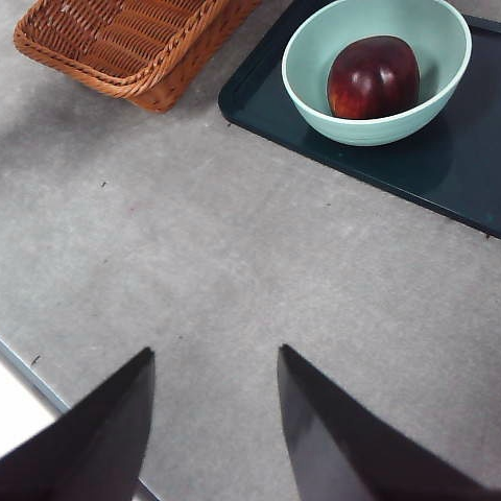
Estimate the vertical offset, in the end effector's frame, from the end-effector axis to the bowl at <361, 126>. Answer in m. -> It's 0.037 meters up.
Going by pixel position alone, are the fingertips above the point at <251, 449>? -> Yes.
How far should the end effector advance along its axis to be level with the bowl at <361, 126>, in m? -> 0.200 meters ahead.
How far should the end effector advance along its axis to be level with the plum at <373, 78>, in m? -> 0.225 meters ahead.
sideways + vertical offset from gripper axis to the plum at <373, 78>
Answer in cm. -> It's 10.4 centimeters to the right and 6.4 centimeters up.
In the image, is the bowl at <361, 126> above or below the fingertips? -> In the image, the bowl at <361, 126> is above the fingertips.
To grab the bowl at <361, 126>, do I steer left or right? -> Hmm, right.
